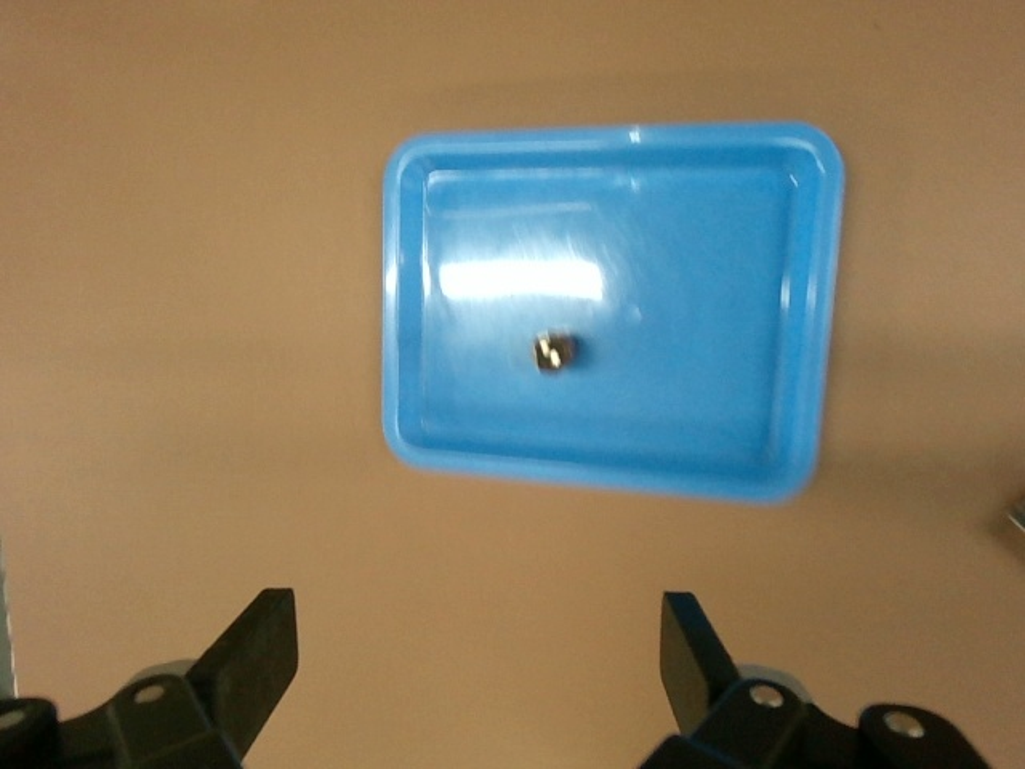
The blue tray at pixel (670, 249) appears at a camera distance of 47.1 cm.
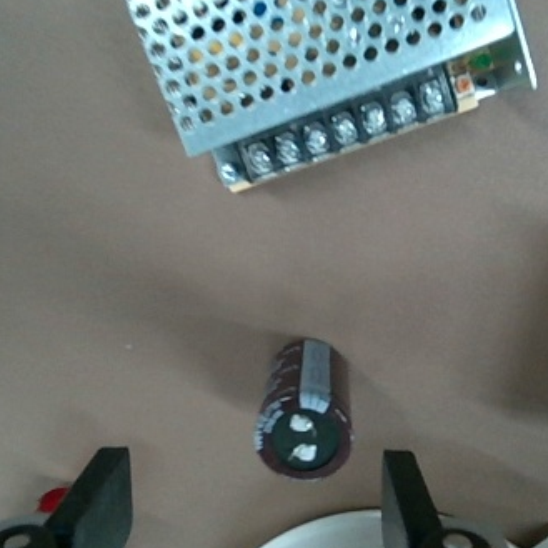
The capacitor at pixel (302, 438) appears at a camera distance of 19.1 cm.
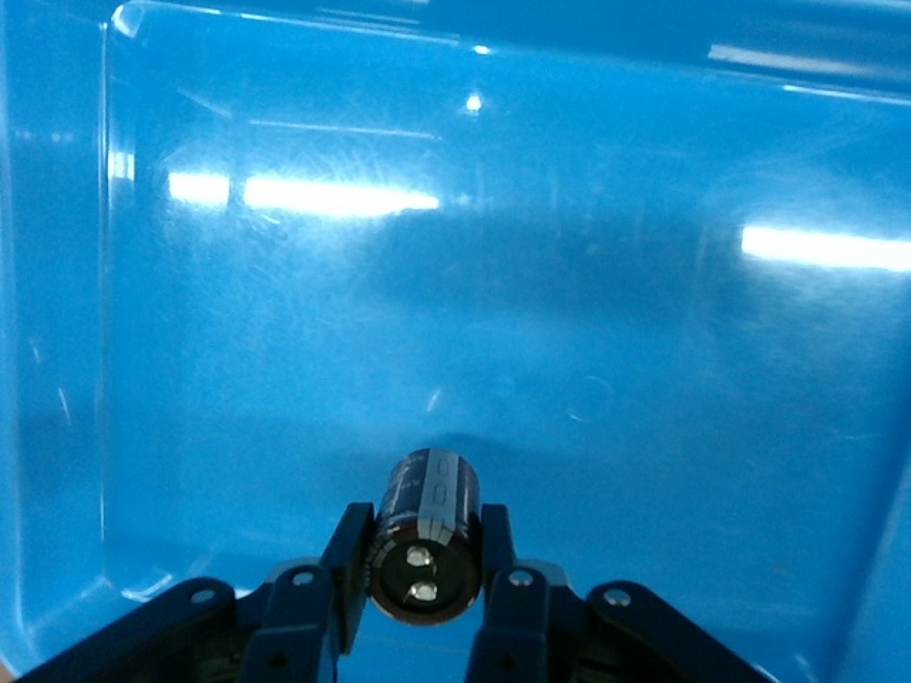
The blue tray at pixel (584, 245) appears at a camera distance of 18.0 cm.
